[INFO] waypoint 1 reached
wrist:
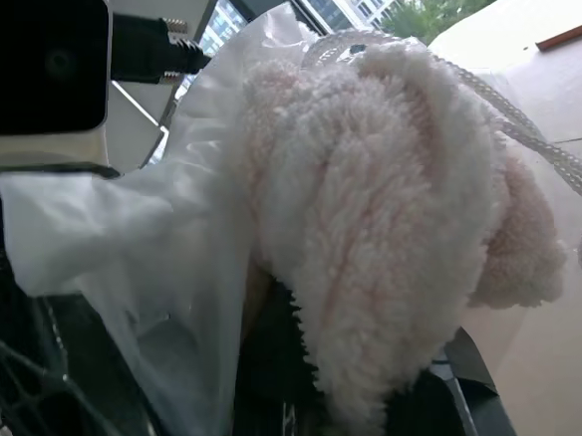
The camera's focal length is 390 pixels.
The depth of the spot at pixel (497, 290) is 2.6 in.
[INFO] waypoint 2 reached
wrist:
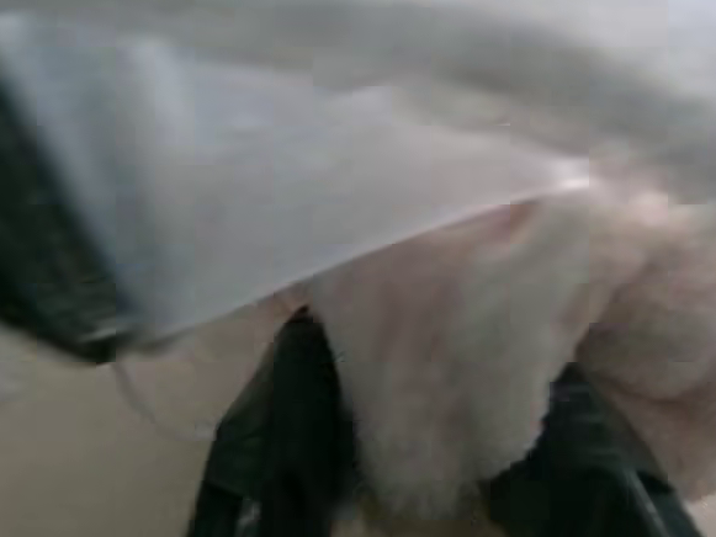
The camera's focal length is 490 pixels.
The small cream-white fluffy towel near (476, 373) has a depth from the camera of 2.3 in.
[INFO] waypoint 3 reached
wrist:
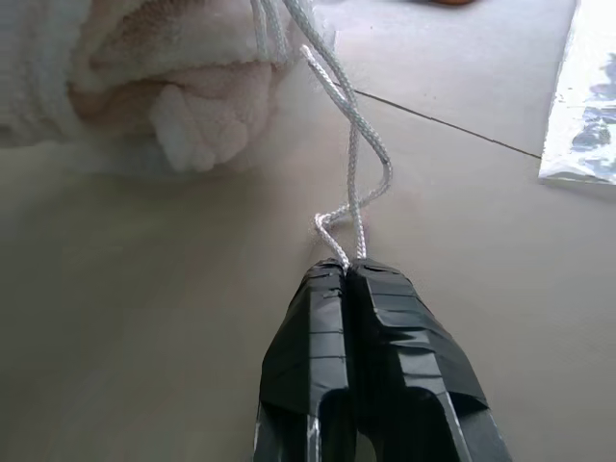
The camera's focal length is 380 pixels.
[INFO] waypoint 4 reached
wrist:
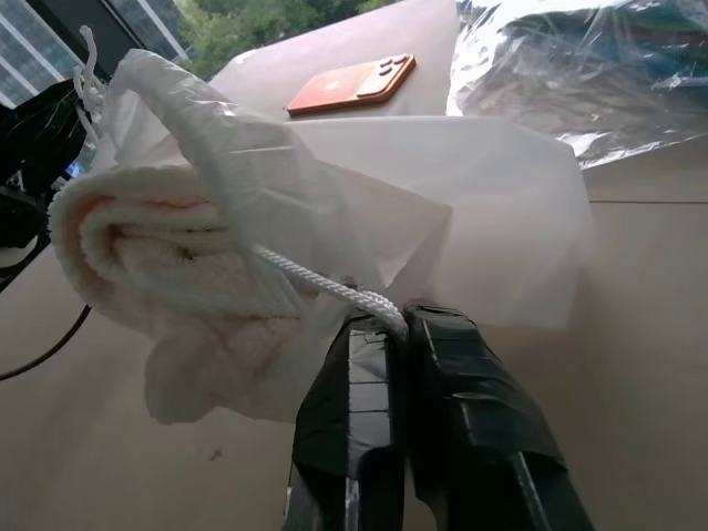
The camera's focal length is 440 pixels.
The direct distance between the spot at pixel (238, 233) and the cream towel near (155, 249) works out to 1.7 in.
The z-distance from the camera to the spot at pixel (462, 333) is 2.8 in.
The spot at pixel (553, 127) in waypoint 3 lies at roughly 6.7 in from the camera.
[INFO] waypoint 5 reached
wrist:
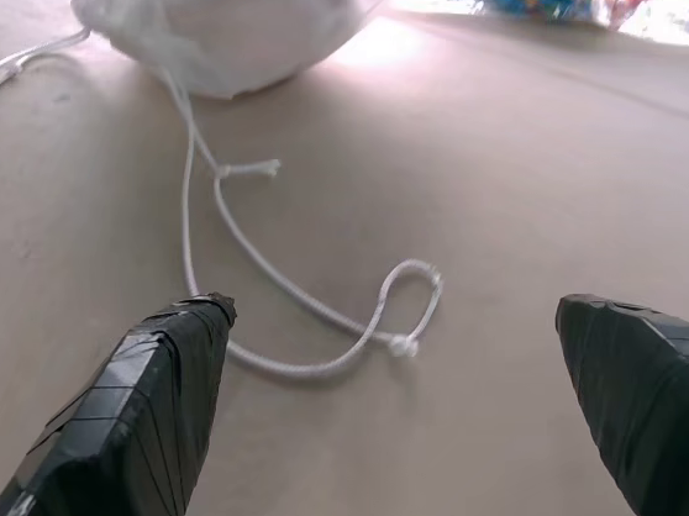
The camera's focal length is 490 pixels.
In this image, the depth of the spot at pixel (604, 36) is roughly 15.1 in.
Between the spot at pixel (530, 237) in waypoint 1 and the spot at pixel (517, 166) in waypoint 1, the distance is 0.5 in.
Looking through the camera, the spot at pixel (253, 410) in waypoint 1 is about 2.2 in away.
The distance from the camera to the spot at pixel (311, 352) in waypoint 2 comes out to 2.5 in.
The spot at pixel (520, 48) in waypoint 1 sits 18.6 in from the camera.
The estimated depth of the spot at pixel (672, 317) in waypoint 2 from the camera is 2.7 in.
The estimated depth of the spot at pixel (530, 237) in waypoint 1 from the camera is 2.5 in.
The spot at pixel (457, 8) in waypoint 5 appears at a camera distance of 15.3 in.
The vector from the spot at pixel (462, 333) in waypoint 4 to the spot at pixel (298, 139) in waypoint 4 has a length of 2.7 in.
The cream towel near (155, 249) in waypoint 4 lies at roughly 5.0 in from the camera.
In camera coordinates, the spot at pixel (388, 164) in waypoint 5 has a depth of 10.0 in.
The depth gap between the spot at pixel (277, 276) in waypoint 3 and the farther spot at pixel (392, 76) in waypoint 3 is 3.8 in.
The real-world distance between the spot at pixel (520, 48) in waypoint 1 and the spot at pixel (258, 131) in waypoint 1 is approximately 20.9 in.
